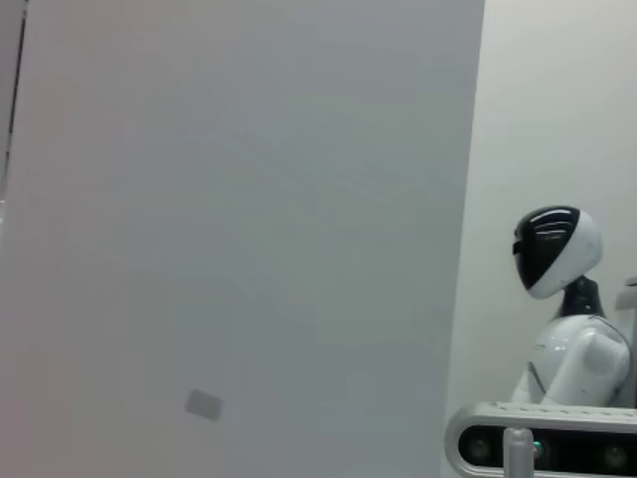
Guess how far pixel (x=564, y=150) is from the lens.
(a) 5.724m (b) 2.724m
b
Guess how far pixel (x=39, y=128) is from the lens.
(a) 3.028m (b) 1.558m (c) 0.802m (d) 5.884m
c
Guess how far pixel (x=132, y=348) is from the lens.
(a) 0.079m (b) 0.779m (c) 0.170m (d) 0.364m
b
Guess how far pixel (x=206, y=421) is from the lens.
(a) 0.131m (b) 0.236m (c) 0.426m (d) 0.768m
d
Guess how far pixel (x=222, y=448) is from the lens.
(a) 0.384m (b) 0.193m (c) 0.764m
c
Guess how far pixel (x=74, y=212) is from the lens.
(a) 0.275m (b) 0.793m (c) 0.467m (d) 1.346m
b
